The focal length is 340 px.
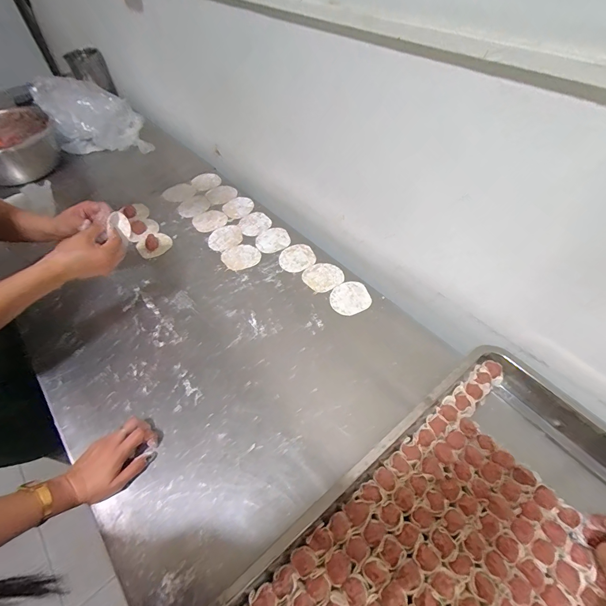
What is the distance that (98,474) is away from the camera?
0.482 meters

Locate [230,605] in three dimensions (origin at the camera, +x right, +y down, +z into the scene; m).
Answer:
(-0.083, 0.348, 0.386)

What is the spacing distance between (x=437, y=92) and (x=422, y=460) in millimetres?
631

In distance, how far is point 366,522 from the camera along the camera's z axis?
0.437m

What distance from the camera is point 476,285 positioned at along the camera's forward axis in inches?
23.75

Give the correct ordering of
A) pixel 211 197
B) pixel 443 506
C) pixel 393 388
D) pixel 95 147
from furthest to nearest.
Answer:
pixel 95 147, pixel 211 197, pixel 393 388, pixel 443 506

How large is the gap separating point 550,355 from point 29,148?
1.401 meters

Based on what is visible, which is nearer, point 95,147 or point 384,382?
point 384,382

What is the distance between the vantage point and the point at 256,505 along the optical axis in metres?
0.476

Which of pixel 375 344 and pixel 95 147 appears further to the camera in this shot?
pixel 95 147

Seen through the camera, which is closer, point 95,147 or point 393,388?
point 393,388

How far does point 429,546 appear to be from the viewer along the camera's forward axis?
1.371ft

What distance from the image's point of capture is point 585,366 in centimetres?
49.4

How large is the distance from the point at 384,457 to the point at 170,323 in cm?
46.7

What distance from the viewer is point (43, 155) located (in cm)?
103.3

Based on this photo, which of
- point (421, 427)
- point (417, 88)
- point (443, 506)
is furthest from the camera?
point (417, 88)

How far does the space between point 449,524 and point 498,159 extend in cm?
56.1

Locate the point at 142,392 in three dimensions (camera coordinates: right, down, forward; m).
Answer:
(-0.282, 0.156, 0.589)

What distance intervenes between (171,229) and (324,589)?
2.577ft

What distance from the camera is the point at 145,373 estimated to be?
61.0 centimetres

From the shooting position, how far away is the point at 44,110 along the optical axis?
0.984 metres

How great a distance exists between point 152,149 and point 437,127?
91.8 centimetres

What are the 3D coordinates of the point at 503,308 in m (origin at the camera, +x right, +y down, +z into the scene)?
(0.344, 0.010, 0.575)
